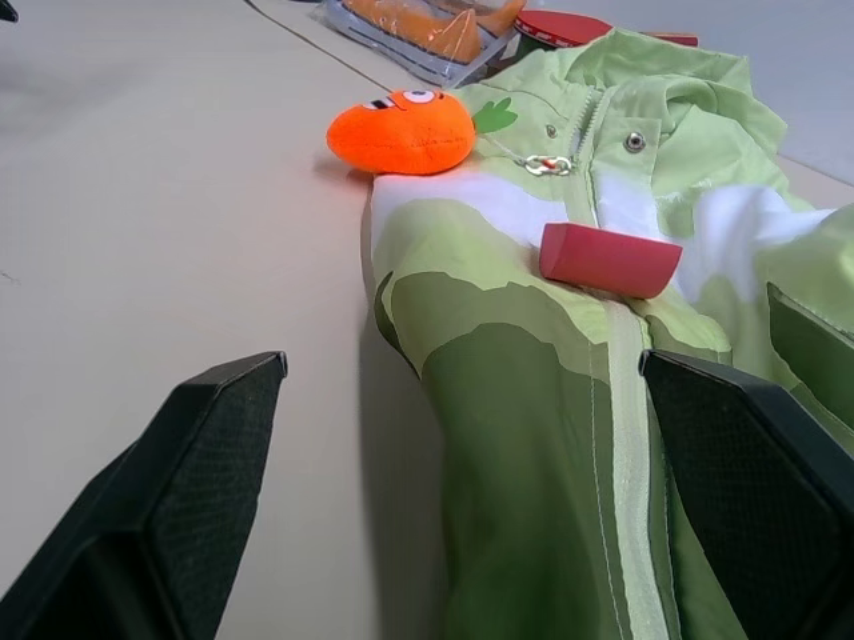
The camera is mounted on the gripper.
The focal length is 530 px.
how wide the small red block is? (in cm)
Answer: 2.3
